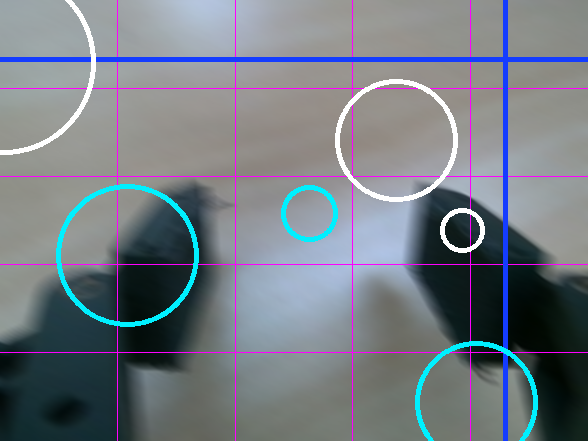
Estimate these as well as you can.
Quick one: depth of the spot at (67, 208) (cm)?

12.8cm

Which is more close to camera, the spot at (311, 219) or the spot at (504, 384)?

the spot at (504, 384)

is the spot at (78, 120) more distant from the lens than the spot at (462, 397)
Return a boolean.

true

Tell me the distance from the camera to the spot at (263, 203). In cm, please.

13.4cm

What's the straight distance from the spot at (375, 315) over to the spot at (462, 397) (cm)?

3.1cm

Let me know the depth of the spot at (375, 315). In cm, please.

11.9cm

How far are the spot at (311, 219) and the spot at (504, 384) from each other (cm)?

7.2cm

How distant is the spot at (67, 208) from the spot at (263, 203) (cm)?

6.4cm

